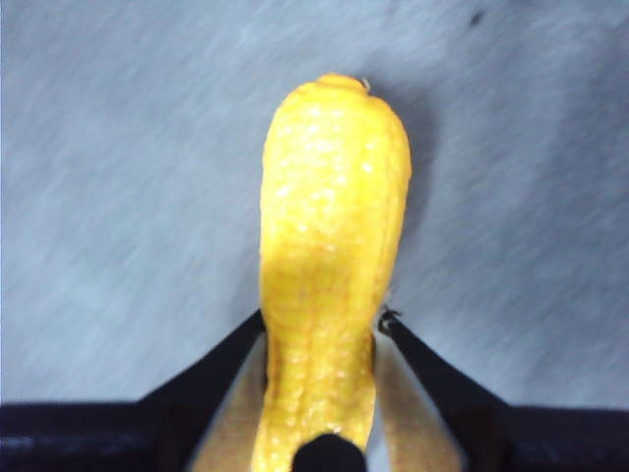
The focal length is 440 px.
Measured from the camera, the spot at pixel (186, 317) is 15.6 cm away.
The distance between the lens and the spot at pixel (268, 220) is 11.2 cm.
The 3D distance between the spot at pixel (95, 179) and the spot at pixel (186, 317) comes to 5.8 cm.
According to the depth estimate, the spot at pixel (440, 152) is 14.8 cm from the camera.
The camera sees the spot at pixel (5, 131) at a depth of 15.7 cm.
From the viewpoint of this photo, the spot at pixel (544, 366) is 14.8 cm away.
